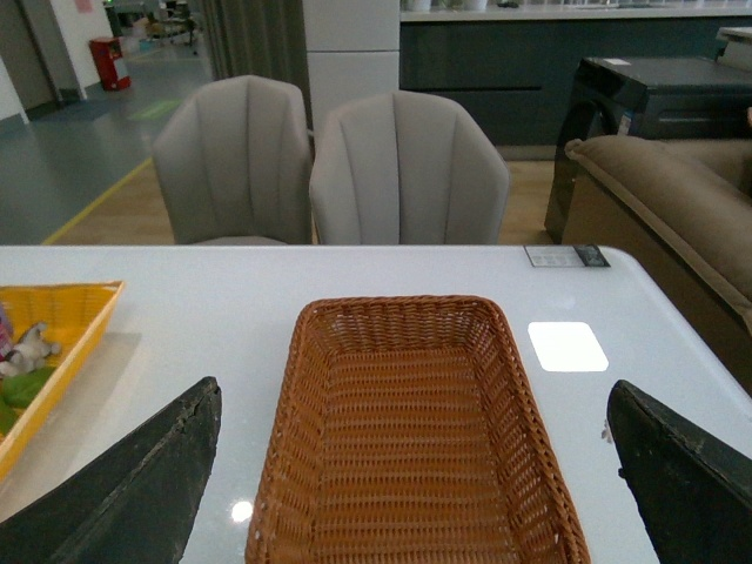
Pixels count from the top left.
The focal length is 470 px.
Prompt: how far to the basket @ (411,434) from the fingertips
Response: ~40.6 cm

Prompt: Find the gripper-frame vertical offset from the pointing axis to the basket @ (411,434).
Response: down by 30.4 cm

